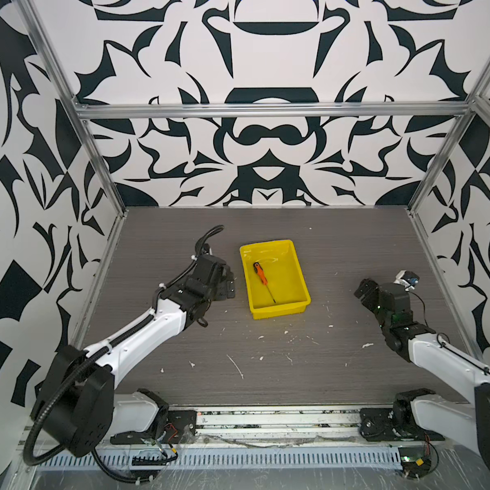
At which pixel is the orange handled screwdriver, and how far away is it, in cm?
(256, 267), 103.0 cm
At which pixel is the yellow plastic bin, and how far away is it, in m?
(275, 285), 1.019 m
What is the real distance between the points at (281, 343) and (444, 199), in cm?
76.5
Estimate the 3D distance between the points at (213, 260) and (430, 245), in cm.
91.9
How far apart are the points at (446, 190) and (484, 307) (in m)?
0.408
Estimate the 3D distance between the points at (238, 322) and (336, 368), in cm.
30.6
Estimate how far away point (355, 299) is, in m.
0.852
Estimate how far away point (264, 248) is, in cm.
105.7
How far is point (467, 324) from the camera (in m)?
0.975
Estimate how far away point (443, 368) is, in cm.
54.4
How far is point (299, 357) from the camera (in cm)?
86.5
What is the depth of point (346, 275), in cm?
104.2
